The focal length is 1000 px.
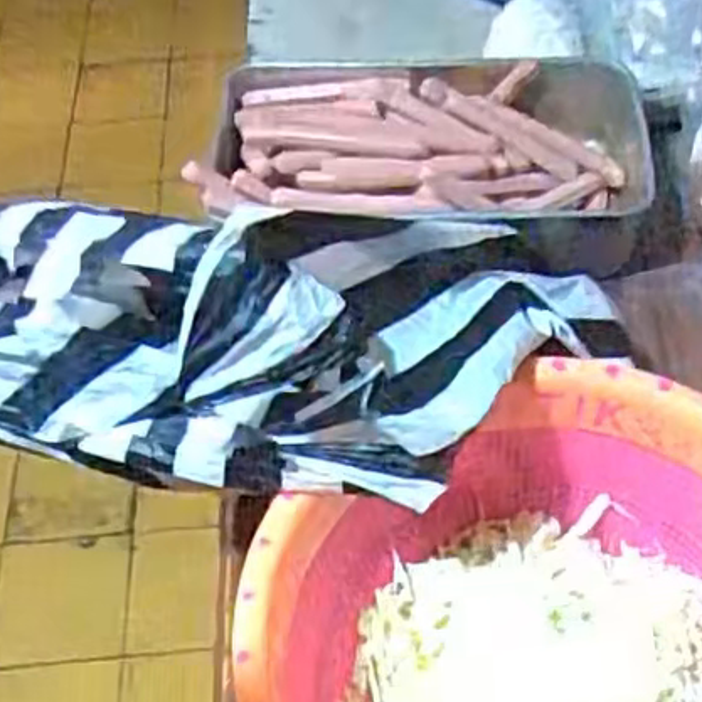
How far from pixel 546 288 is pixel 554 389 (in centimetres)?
8.4

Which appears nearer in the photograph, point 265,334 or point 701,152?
point 265,334

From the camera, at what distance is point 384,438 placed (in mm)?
513

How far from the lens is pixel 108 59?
1922 millimetres

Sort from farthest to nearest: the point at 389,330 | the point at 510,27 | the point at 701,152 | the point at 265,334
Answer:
the point at 510,27, the point at 701,152, the point at 389,330, the point at 265,334

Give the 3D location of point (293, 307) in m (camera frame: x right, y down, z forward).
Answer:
(-0.027, -0.021, 0.496)

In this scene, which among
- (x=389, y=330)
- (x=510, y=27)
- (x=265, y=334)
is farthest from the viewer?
(x=510, y=27)

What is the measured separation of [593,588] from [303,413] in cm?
20.7

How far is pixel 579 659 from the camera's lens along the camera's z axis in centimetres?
54.2

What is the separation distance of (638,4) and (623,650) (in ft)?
1.89

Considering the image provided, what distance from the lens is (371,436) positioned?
513 mm

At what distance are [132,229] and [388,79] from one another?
1.214ft

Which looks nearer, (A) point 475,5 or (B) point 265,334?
(B) point 265,334

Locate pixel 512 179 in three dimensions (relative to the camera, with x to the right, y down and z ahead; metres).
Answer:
(0.131, -0.137, 0.803)

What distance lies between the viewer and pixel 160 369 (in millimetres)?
556

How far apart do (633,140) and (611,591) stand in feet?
1.49

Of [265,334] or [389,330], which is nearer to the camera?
[265,334]

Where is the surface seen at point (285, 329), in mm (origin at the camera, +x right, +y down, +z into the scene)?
(-32, -10, 497)

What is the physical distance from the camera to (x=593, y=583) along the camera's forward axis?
22.72 inches

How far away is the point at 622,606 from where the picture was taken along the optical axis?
56.1cm

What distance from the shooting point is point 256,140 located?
803mm

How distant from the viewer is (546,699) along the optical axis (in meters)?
0.53

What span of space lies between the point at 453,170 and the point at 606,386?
27.3 centimetres
